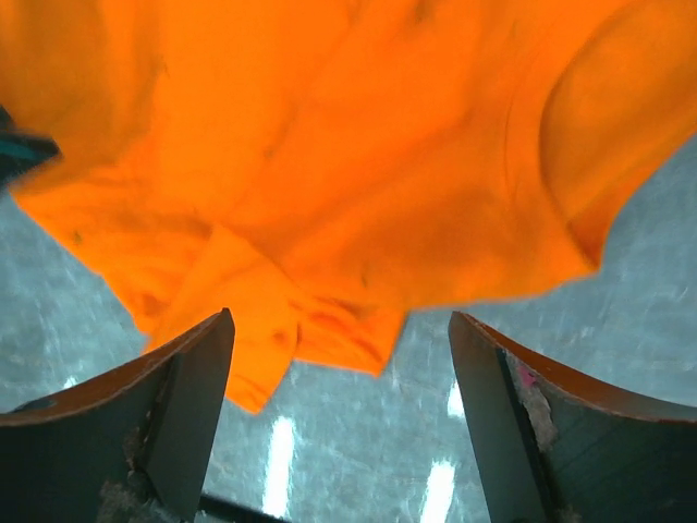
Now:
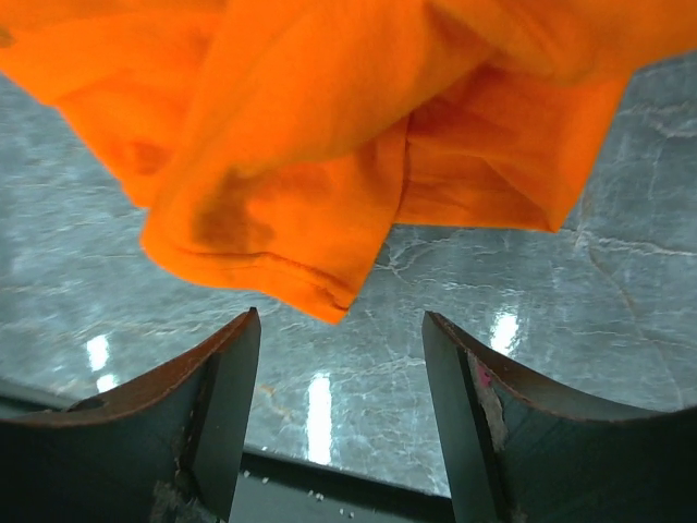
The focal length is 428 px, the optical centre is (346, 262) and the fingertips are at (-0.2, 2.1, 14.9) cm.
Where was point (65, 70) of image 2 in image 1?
[110, 258]
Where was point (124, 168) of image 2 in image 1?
[134, 308]
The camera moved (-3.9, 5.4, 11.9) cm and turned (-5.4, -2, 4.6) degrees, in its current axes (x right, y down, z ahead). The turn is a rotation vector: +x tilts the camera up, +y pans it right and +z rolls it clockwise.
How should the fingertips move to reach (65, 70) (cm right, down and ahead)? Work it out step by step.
Same point in image 1: (110, 258)
Lens distortion: small
Corrected for the turn = (110, 258) rotated by (5.4, 2, -4.6) degrees = (127, 236)
Disparity in y = 236 - 70 = 166 px
Pixels from centre = 236 - 262 = -26 px
Depth = (focal length · move down - pixels from centre · move ahead) / disparity = (428 · 5.4 - (-26) · 11.9) / 166 = (2311.2 - (-309.4)) / 166 = 2620.6 / 166 = 15.8 cm
Right of the camera ≈ -10.5 cm
Down from the camera ≈ -7.2 cm
From the fingertips = (right, down, depth) - fingertips = (-10.5, -7.2, 15.8) - (-0.2, 2.1, 14.9) = (-10.3, -9.3, 0.9) cm
If I closed now, would that point be between the fingertips? no
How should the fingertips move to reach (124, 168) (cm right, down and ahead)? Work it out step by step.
Same point in image 1: (134, 308)
Lens distortion: small
Corrected for the turn = (134, 308) rotated by (5.4, 2, -4.6) degrees = (156, 283)
Disparity in y = 283 - 168 = 115 px
Pixels from centre = 283 - 262 = 21 px
Depth = (focal length · move down - pixels from centre · move ahead) / disparity = (428 · 5.4 - 21 · 11.9) / 115 = (2311.2 - 249.9) / 115 = 2061.3 / 115 = 17.9 cm
Right of the camera = (x - centre x) · depth / focal length = (124 - 346) · 17.9 / 428 = -9.3 cm
Down from the camera = (y - centre y) · depth / focal length = (168 - 262) · 17.9 / 428 = -3.9 cm
From the fingertips = (right, down, depth) - fingertips = (-9.3, -3.9, 17.9) - (-0.2, 2.1, 14.9) = (-9.1, -6.0, 3.0) cm
If I closed now, would that point be between the fingertips? no
